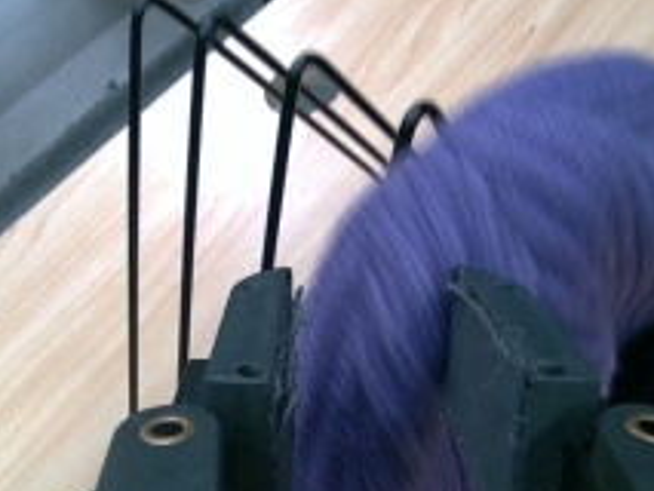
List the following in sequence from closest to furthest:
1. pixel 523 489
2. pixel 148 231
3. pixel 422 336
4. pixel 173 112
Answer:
pixel 523 489 → pixel 422 336 → pixel 148 231 → pixel 173 112

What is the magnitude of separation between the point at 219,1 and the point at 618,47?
4.434 ft

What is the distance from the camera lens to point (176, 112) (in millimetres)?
435

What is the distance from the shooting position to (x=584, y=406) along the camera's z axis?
0.07 m

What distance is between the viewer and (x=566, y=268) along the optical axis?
116 millimetres

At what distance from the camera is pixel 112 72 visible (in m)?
1.50

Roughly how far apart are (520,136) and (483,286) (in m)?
0.06

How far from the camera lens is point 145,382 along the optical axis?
1.023 feet

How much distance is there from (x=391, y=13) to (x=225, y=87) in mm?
123

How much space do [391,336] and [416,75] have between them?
337mm

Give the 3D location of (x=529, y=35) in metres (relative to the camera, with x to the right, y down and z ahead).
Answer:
(0.125, -0.129, 0.424)

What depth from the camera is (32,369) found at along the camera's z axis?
0.33 metres

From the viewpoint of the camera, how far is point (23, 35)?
65.01 inches

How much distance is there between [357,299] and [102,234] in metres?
0.30

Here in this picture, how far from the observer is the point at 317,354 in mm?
112

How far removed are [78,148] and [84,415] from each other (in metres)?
1.16

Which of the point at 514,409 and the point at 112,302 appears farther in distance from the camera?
the point at 112,302

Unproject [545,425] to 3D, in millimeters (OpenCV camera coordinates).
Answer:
(25, 20, 75)

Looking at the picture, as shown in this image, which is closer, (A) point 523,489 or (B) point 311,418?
(A) point 523,489

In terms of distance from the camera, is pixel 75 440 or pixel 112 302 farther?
pixel 112 302

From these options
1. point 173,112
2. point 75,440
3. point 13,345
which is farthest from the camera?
point 173,112

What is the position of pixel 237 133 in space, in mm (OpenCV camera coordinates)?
(-55, -69, 414)

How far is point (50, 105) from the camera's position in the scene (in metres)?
1.46
